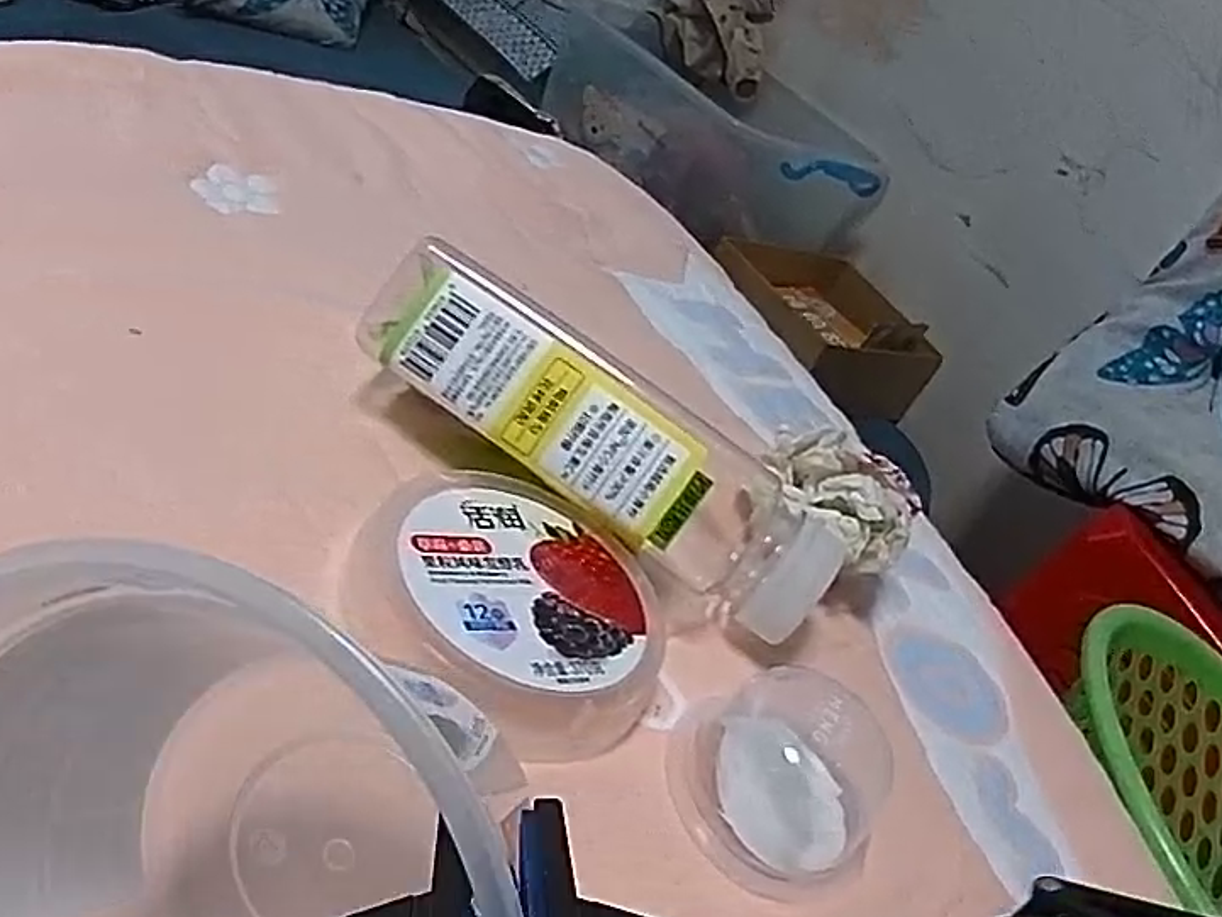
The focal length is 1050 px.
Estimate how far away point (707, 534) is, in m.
0.361
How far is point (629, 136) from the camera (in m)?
1.238
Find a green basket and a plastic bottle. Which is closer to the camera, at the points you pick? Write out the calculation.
Green basket: pixel (1170, 717), depth ≈ 53.4 cm
Plastic bottle: pixel (653, 473), depth ≈ 30.1 cm
Comparison: 30.1 < 53.4
Closer: plastic bottle
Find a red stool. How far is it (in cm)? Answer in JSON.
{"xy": [1114, 556], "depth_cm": 76.0}
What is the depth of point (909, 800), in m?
0.313
